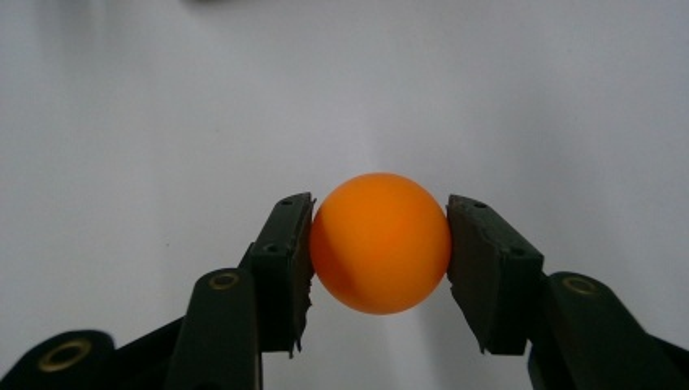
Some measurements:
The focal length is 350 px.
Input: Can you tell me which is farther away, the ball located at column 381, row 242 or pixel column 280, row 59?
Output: It's pixel column 280, row 59.
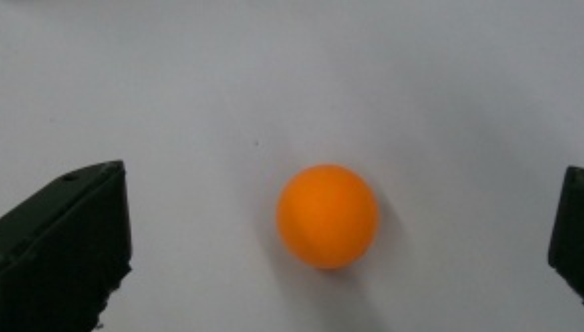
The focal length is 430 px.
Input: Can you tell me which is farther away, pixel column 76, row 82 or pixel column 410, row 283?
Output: It's pixel column 76, row 82.
